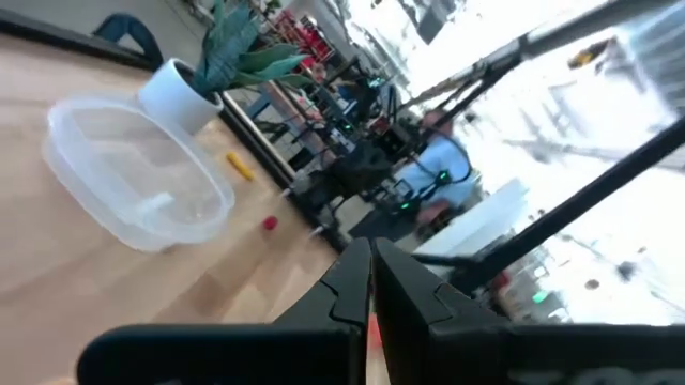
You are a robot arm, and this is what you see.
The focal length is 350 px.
Query: Estimate depth: the surface at (553, 127).
Result: 373.4cm.
Query: Estimate the distance from the camera to the surface at (115, 286).
Result: 26.7cm.
Query: Looking at this photo, would you say the surface at (634, 47) is nearer to the camera than the surface at (393, 251)?
Result: No.
Query: What depth would a depth sensor at the camera report for the surface at (503, 168)?
Result: 426.3cm.
